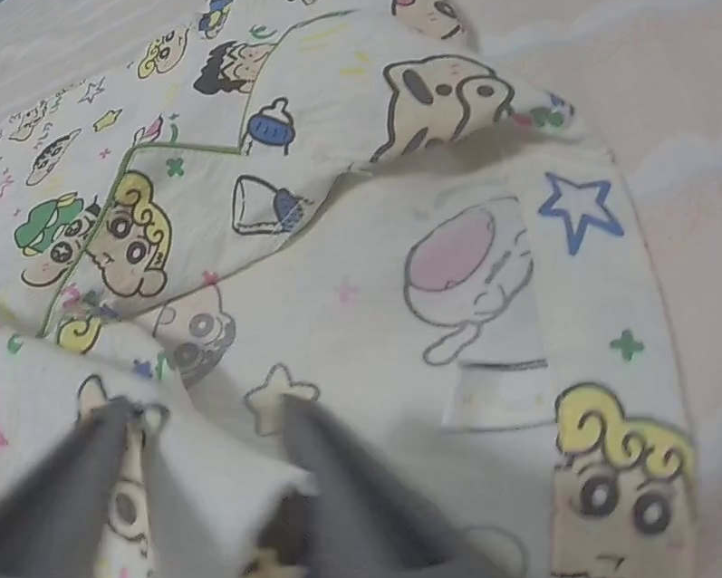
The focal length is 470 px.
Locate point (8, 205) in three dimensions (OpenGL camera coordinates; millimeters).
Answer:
(-239, 48, -258)

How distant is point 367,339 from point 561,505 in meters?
0.07

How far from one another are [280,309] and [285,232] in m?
0.03

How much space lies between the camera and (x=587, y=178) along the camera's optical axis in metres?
0.14

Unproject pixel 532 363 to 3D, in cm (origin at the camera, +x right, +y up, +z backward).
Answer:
(4.2, -1.9, -12.1)

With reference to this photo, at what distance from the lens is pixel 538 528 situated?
0.341 feet

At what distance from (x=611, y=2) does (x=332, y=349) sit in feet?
0.59

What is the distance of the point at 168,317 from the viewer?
17.4cm

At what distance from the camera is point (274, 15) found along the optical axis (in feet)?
0.82

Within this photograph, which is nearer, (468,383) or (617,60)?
(468,383)

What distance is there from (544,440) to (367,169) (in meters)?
0.09

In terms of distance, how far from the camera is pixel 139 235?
172 millimetres

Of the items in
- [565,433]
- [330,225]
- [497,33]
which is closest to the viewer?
[565,433]

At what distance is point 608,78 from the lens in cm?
15.8

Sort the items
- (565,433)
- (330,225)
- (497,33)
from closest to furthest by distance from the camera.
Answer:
(565,433)
(330,225)
(497,33)

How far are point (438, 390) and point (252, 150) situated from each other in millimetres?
99

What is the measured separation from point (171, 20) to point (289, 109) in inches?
10.47

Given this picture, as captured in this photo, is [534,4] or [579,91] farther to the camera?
[534,4]

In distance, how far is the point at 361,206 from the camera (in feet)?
0.49

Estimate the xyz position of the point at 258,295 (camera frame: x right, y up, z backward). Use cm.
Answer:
(-3.5, -0.3, -16.5)

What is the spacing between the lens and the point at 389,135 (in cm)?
13.7

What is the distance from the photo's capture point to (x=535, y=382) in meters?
0.12

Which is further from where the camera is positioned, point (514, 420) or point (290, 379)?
point (290, 379)
